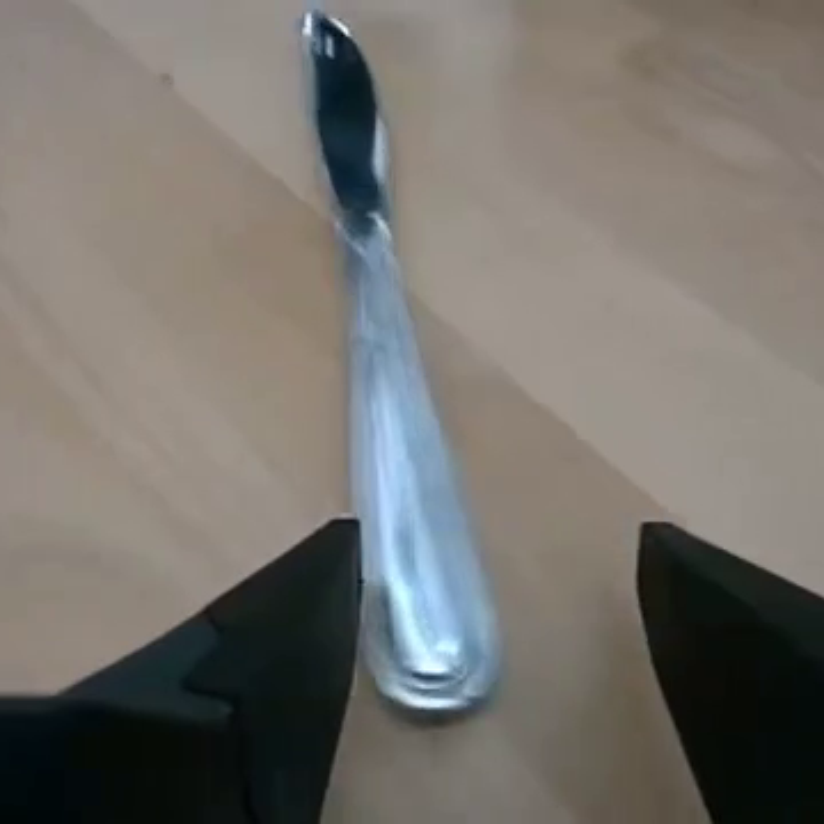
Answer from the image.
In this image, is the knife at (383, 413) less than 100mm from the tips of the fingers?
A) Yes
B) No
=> A
